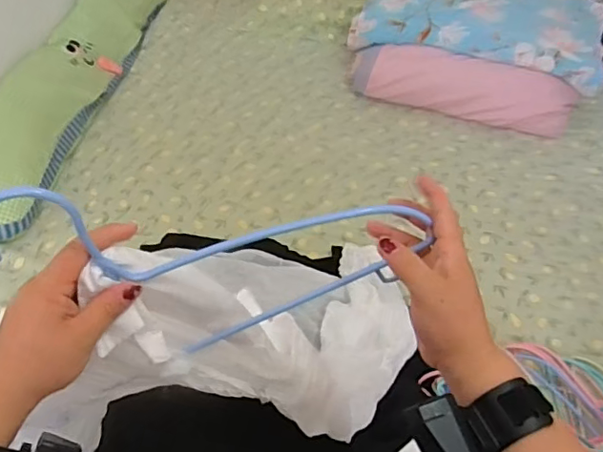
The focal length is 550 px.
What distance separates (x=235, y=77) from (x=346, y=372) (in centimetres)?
113.7

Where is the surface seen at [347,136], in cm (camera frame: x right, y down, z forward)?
(11.8, -22.7, 142.2)

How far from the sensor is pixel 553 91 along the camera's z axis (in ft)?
4.575

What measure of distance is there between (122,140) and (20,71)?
0.906 ft

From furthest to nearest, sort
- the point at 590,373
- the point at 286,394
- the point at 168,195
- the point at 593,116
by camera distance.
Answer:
the point at 593,116 > the point at 168,195 > the point at 590,373 > the point at 286,394

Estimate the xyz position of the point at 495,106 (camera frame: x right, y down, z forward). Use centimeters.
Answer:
(49.5, -30.4, 142.9)

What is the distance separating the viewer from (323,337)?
730 mm

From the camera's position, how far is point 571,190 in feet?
4.224

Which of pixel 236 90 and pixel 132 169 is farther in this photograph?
pixel 236 90

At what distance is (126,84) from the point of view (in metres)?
1.508

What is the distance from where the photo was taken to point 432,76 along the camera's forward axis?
1466mm

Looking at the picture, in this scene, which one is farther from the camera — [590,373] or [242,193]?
[242,193]

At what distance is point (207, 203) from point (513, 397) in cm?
93.1

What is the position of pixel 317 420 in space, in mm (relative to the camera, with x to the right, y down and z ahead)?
(17, 217, 597)

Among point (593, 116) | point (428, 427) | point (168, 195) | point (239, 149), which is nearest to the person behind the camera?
point (428, 427)

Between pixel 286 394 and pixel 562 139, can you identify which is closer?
pixel 286 394

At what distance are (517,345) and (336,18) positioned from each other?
1168mm

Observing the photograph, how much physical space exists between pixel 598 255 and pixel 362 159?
56.5 centimetres

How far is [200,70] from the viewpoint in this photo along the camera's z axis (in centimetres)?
158.9

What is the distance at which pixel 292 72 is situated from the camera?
1595 mm

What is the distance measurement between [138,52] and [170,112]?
0.944ft

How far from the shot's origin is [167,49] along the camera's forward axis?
1642mm

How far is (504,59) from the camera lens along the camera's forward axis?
1410mm
